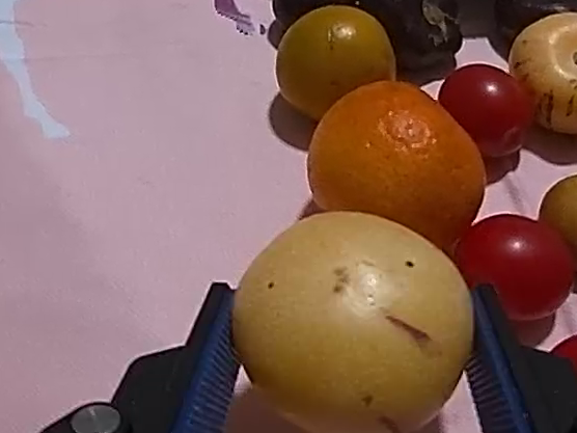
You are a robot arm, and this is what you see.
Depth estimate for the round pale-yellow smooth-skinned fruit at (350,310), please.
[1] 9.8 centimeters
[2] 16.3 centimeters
[1] 9.8 centimeters
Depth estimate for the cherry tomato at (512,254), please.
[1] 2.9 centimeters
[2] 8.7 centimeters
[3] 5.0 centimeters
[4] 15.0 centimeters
[4] 15.0 centimeters
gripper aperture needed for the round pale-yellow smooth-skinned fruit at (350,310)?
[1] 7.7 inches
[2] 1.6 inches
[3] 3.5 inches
[2] 1.6 inches
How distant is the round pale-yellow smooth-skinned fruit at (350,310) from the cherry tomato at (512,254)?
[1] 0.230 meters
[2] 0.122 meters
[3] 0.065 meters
[3] 0.065 meters
